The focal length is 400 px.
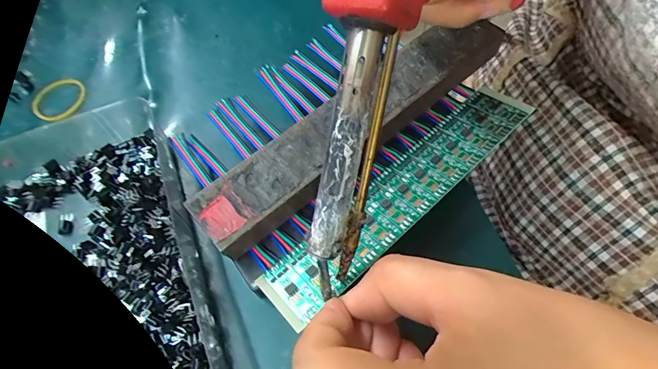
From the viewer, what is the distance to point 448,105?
8.80 inches

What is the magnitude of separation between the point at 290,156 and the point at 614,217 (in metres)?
0.17

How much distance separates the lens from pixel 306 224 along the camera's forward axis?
197 millimetres

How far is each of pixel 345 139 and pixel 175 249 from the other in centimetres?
11.3

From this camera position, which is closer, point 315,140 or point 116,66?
point 315,140

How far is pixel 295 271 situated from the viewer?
181mm

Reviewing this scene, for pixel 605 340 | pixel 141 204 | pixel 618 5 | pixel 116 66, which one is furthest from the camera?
pixel 116 66

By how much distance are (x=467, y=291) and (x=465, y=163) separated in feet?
0.29

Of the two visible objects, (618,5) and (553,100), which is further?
(553,100)

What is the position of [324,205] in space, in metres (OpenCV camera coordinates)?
(-0.002, 0.008, 0.147)

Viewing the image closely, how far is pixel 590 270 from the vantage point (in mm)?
221

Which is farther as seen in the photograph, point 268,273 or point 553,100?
point 553,100

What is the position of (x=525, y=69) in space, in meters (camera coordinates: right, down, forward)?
(0.127, -0.074, 0.258)

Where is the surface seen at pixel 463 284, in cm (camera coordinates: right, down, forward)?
(4.3, 3.2, 12.8)

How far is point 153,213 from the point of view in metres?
0.21

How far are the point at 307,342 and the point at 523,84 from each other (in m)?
0.22

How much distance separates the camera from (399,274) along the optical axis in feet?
0.46

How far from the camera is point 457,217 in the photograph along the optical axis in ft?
0.68

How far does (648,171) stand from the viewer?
0.652 ft

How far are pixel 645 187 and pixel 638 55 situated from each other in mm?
85

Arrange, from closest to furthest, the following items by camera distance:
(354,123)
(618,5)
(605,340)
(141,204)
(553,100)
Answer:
(605,340)
(354,123)
(618,5)
(141,204)
(553,100)

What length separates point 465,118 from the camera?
0.22 meters

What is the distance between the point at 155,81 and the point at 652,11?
10.20 inches
